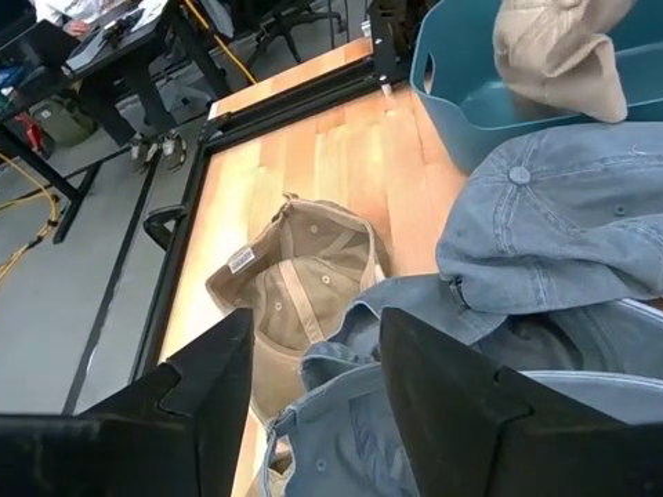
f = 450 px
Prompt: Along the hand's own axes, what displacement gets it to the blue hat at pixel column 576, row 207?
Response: right by 20.9 cm, then down by 2.4 cm, then forward by 21.9 cm

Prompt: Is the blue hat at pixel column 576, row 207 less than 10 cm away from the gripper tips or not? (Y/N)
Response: N

